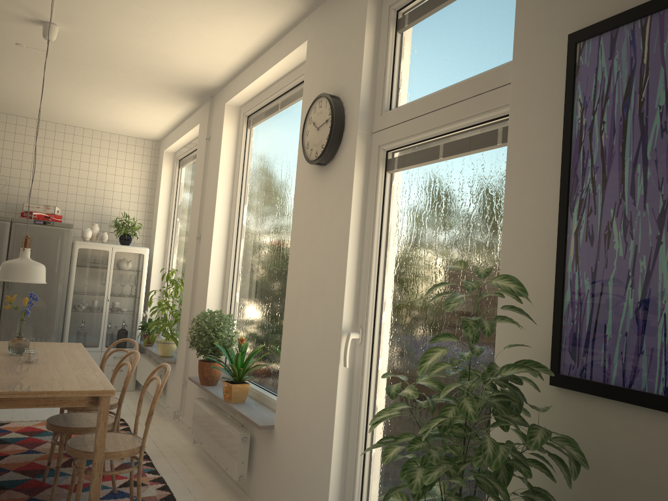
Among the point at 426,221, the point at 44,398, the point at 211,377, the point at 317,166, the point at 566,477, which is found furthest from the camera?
the point at 211,377

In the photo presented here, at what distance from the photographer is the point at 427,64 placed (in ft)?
8.20

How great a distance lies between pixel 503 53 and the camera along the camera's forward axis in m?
2.09

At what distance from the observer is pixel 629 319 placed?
141 cm

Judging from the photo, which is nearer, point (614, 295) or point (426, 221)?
point (614, 295)

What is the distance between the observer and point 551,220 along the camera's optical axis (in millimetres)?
1675

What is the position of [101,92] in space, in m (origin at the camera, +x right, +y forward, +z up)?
(-2.09, 5.21, 1.39)

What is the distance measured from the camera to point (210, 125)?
508cm

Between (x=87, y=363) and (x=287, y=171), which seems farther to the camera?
(x=287, y=171)

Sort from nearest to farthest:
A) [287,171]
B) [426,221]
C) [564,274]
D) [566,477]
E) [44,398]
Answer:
[566,477] < [564,274] < [426,221] < [44,398] < [287,171]

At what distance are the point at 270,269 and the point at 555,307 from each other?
260 cm

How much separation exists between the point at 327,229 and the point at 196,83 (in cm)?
251

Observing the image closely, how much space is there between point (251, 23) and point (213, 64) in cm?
84

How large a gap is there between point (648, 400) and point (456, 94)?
133cm

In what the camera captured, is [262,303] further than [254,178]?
No

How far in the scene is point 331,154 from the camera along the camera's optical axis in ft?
9.52

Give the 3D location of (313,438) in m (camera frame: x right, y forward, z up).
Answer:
(-0.10, 2.81, -0.94)

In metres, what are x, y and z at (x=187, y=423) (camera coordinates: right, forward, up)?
(-1.18, 4.65, -1.43)

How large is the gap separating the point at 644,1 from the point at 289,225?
101 inches

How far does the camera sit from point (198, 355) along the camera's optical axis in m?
4.23

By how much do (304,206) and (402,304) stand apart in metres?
0.95

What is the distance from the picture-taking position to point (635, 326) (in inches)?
55.0

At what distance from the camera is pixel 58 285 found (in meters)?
5.98
